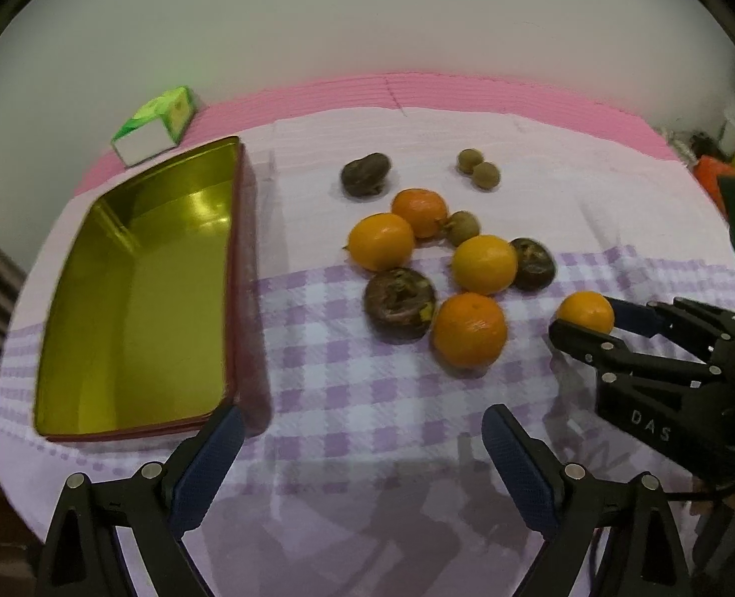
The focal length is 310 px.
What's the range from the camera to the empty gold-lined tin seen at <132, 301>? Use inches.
8 inches
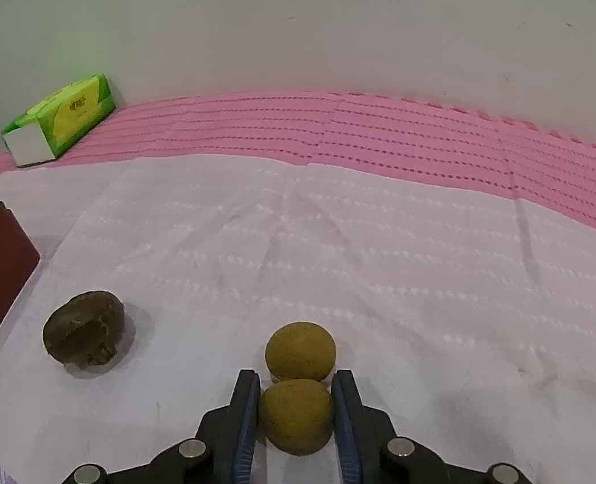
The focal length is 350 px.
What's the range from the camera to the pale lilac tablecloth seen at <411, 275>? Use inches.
6 inches
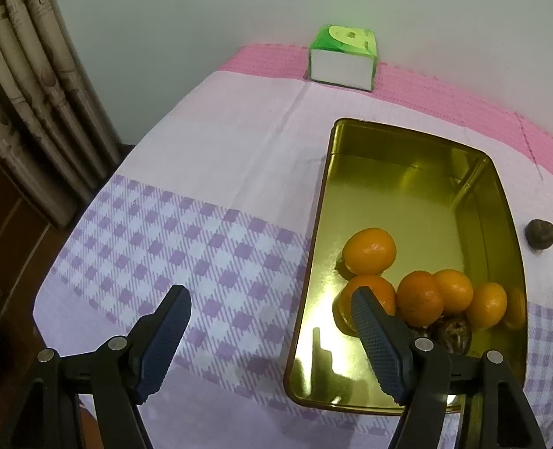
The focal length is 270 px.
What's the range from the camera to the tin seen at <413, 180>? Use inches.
10 inches
